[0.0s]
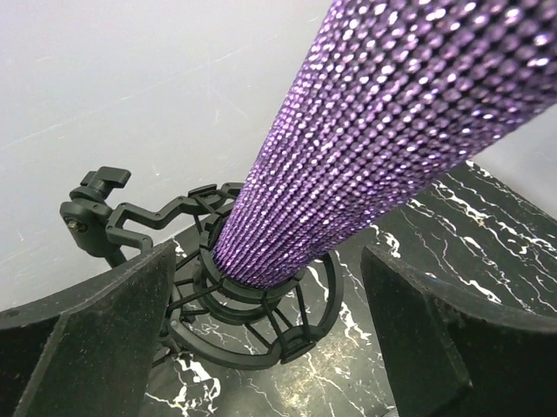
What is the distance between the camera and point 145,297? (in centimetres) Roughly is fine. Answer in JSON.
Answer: {"estimate_cm": 11}
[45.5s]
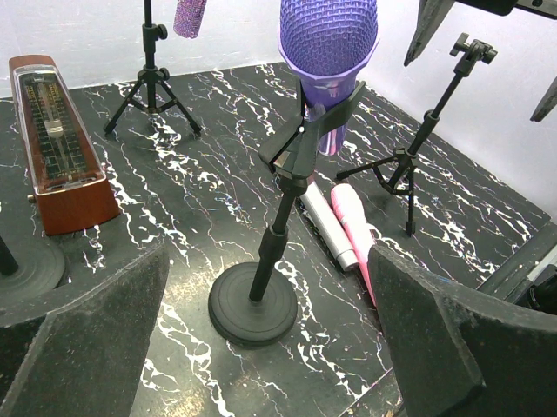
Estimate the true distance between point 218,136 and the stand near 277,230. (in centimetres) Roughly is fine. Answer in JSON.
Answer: {"estimate_cm": 38}
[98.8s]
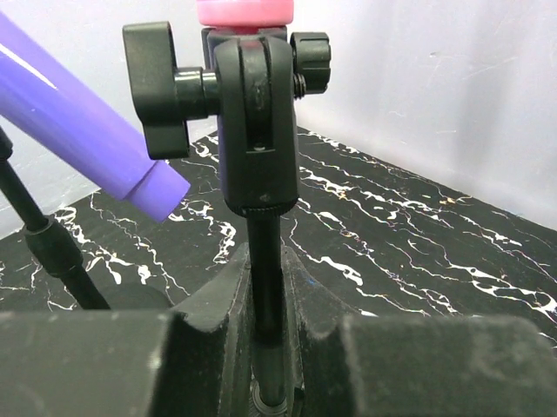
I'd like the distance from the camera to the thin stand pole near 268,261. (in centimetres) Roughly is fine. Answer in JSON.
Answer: {"estimate_cm": 10}
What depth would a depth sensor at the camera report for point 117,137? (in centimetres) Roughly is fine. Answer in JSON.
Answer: {"estimate_cm": 15}
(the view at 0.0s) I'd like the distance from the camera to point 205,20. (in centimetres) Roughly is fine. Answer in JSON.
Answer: {"estimate_cm": 32}
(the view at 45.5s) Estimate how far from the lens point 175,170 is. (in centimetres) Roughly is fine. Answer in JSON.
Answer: {"estimate_cm": 56}
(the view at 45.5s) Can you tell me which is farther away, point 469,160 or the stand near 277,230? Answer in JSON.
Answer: {"estimate": "point 469,160"}
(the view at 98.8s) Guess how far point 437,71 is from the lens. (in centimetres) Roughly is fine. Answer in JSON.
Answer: {"estimate_cm": 42}
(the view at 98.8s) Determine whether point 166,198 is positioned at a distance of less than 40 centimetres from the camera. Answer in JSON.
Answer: {"estimate": true}
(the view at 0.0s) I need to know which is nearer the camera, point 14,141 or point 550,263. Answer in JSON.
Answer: {"estimate": "point 14,141"}
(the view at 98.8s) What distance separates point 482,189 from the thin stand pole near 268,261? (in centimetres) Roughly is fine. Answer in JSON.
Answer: {"estimate_cm": 44}
